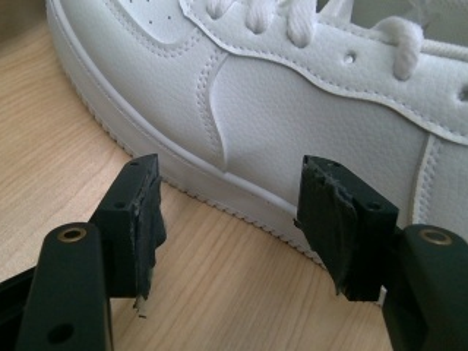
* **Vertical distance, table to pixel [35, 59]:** 0.0 centimetres.
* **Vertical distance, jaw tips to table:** 4.7 centimetres.
